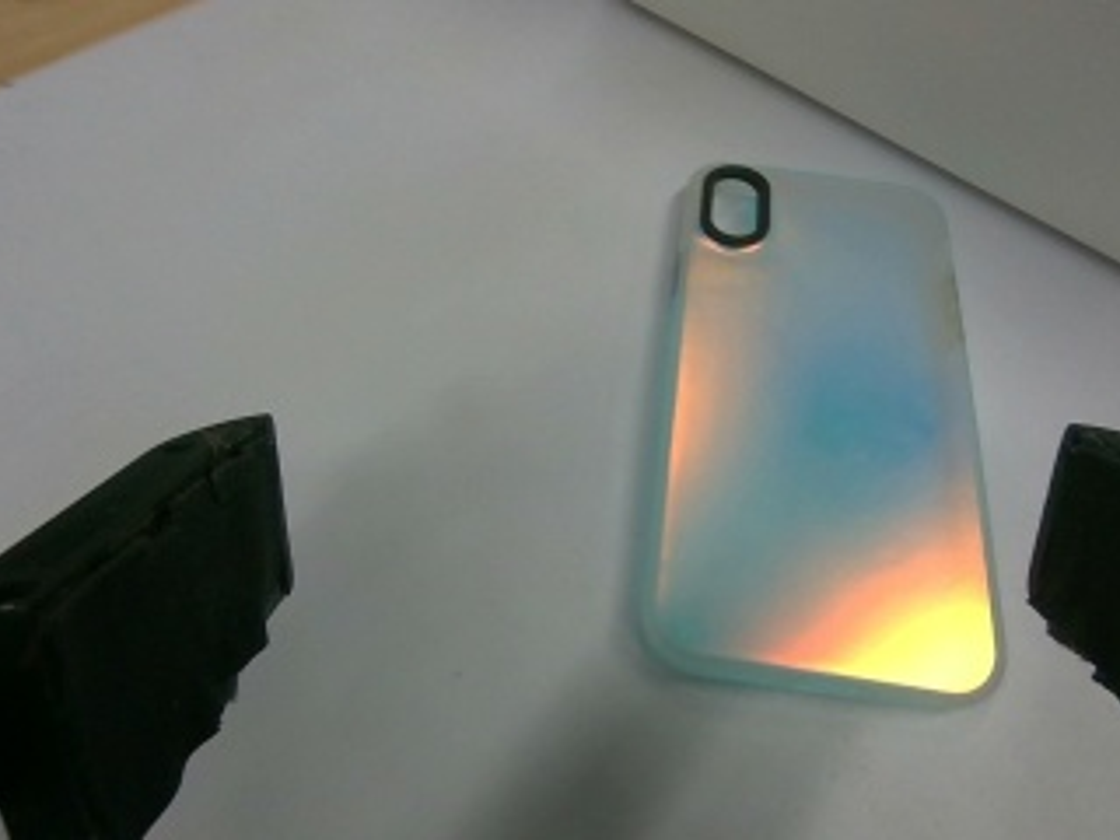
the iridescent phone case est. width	8 cm
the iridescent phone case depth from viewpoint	18 cm
